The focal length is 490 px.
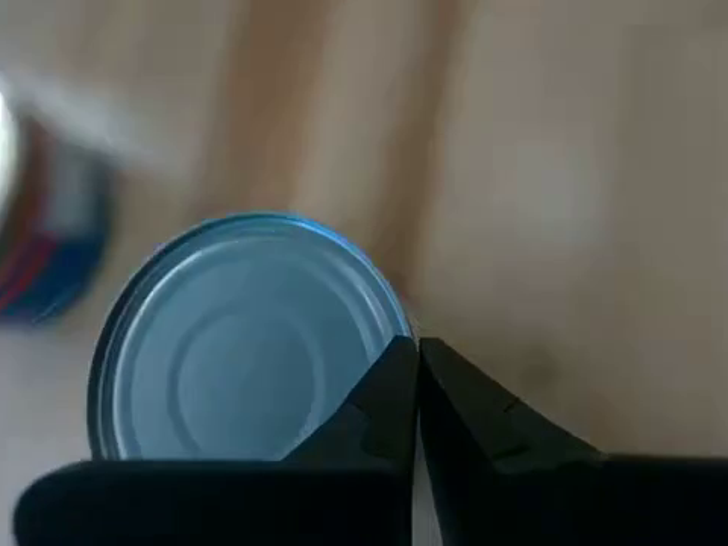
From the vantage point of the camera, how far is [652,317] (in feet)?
0.410

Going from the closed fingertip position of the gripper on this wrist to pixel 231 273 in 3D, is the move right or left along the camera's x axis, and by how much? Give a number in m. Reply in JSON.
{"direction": "left", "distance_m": 0.045}

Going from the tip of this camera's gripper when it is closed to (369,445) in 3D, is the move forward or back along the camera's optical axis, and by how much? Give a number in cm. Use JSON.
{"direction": "back", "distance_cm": 4.9}

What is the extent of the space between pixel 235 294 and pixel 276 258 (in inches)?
0.53

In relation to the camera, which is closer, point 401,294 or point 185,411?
point 185,411

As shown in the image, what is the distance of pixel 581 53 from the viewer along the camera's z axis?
0.475 ft

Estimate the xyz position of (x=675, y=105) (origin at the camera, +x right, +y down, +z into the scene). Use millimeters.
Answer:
(87, -47, 134)

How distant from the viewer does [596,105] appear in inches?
5.53

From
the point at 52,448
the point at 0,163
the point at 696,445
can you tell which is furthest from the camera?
the point at 52,448

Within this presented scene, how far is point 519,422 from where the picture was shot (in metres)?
0.066

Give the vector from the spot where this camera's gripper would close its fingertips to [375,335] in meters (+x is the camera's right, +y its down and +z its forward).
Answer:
(-0.010, -0.005, 0.006)

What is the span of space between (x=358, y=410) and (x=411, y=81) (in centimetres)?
12.1

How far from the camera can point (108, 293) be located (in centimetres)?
17.1

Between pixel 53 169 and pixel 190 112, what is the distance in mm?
49

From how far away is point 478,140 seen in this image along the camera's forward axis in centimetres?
14.8

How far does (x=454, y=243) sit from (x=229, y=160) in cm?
8.3

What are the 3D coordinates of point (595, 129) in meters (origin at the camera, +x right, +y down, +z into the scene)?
(0.066, -0.041, 0.139)

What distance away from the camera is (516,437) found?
0.204ft

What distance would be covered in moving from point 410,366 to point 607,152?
9.3 centimetres

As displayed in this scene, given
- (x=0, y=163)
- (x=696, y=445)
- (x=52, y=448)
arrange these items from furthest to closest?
(x=52, y=448), (x=0, y=163), (x=696, y=445)

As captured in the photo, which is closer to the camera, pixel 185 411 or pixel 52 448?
pixel 185 411

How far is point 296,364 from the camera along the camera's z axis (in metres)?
0.117

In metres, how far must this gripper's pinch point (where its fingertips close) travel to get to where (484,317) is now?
0.035

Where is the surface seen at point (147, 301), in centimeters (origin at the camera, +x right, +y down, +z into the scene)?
(-5.4, 0.7, 12.5)

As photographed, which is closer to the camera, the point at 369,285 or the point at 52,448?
the point at 369,285

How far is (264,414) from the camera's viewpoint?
11.6 cm

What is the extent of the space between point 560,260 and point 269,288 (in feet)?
0.258
